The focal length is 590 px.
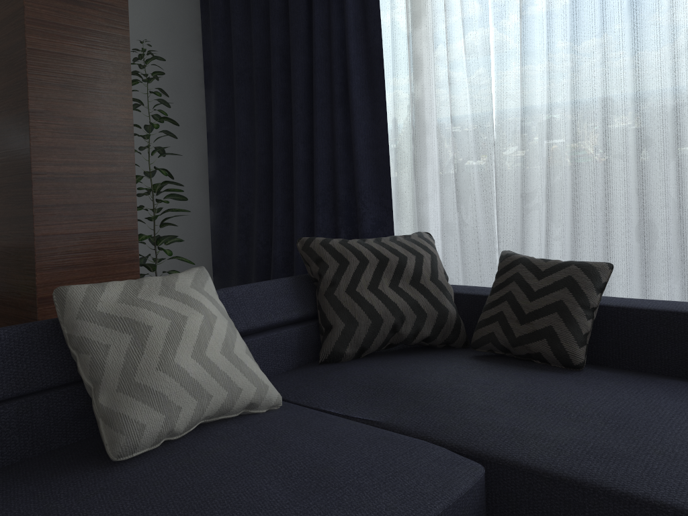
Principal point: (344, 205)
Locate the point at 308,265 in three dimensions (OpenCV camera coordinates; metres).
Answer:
(-0.13, 0.23, 2.25)

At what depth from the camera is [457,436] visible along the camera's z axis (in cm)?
142

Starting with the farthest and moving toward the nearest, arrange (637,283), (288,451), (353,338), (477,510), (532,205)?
(532,205)
(637,283)
(353,338)
(288,451)
(477,510)

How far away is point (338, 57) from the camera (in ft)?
11.3

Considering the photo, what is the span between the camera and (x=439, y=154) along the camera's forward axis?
3092 mm

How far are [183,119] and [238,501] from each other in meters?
3.36

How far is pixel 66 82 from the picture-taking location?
2494 mm

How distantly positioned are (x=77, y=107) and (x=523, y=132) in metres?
1.98

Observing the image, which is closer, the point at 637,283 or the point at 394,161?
the point at 637,283

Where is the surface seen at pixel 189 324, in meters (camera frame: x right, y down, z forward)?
(-0.40, 0.31, 1.53)

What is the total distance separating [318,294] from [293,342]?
7.8 inches

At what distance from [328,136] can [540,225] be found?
1354mm

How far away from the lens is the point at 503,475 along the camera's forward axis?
51.3 inches

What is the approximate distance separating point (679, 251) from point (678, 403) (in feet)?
3.42

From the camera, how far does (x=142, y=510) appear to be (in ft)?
3.64

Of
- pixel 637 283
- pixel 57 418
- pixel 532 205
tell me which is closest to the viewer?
pixel 57 418

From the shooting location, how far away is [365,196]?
3.34 m

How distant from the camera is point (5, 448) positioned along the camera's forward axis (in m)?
1.37

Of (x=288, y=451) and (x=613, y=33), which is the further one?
(x=613, y=33)

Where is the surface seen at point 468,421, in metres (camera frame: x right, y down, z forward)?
(0.31, 0.54, 1.47)

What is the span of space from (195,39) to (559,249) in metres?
2.89

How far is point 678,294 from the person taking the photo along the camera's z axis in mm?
2401

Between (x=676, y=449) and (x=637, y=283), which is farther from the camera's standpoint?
(x=637, y=283)
